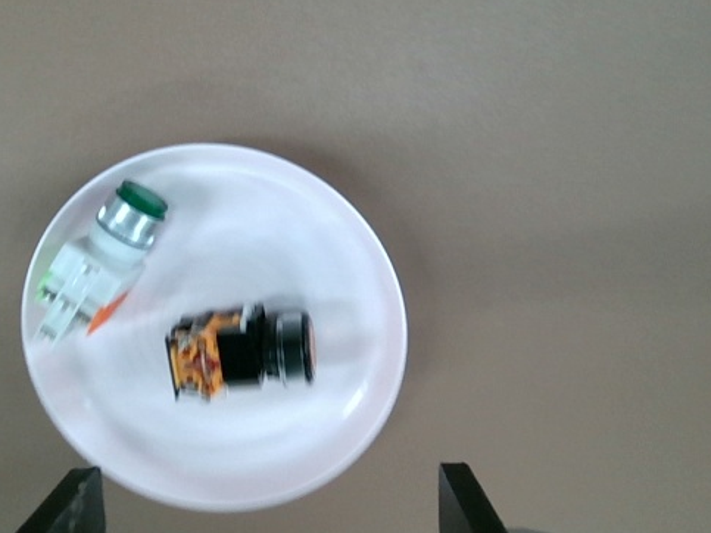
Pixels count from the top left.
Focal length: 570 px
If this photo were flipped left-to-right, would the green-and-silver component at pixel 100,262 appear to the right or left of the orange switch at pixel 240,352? right
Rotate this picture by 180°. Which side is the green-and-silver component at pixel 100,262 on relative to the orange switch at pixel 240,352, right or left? right
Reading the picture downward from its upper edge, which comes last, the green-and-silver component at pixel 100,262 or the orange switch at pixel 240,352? the orange switch
